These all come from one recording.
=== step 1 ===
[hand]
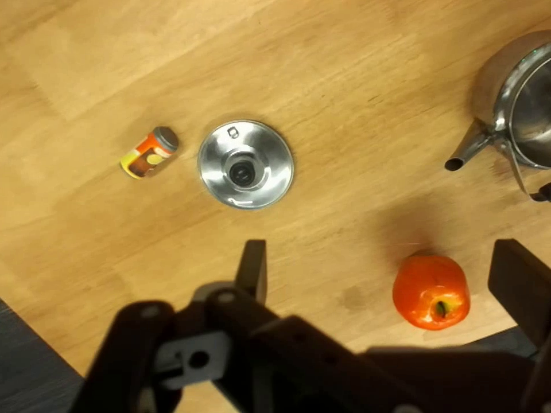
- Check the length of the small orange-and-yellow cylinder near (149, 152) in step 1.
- About 61 mm
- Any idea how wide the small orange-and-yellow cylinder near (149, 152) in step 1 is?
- About 26 mm
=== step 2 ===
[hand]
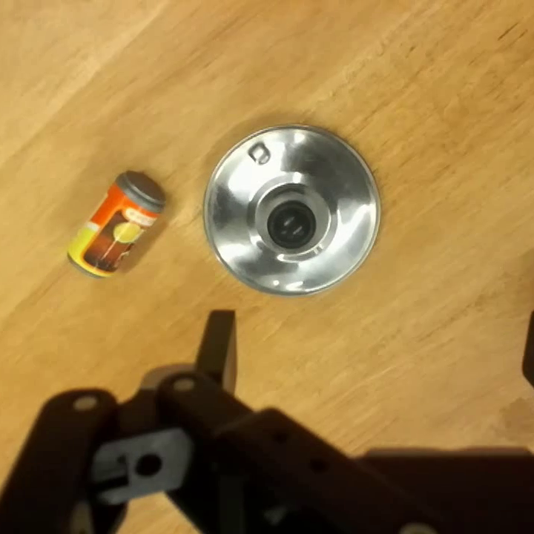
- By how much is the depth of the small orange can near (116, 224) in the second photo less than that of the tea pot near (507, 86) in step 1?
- 58 mm
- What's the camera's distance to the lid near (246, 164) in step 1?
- About 400 mm
